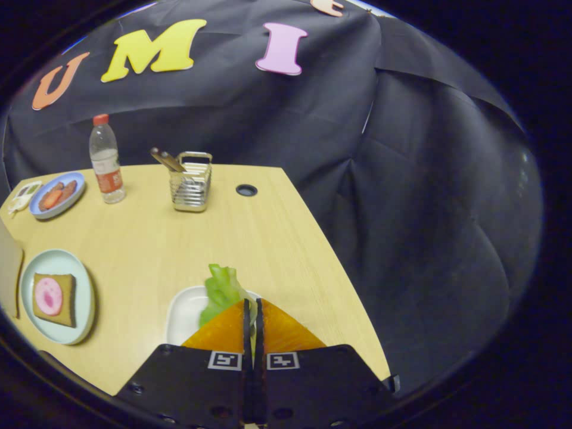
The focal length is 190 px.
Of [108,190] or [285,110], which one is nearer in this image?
[108,190]

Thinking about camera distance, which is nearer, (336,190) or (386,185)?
(386,185)

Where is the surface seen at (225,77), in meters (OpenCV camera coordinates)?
(-0.176, -0.533, 0.456)

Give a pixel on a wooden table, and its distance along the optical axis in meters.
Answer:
[282, 238], 0.363 meters

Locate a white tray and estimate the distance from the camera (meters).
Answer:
(183,316), 0.189 meters

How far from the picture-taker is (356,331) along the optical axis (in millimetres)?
232

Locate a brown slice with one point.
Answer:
[64, 311]

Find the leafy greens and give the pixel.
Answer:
(222,288)

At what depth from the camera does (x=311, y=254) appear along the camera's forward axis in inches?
13.65

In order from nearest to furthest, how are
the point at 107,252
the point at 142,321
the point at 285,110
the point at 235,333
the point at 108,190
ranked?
the point at 235,333
the point at 142,321
the point at 107,252
the point at 108,190
the point at 285,110

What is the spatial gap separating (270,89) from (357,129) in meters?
0.39

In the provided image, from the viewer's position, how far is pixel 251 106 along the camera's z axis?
1.872 feet

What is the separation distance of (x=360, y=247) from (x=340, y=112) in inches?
24.62

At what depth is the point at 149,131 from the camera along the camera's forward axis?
479 mm

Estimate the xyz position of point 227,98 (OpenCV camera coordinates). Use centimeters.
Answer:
(-18.2, -46.0, 51.9)

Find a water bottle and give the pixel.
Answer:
[106,161]

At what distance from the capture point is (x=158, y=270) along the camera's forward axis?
0.23m

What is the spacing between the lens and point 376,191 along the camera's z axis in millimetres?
674

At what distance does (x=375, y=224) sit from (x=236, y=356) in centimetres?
72.2

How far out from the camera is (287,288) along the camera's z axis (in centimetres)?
27.5

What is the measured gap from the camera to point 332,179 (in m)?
0.84

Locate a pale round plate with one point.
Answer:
(86, 292)

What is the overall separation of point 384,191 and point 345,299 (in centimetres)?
51.5
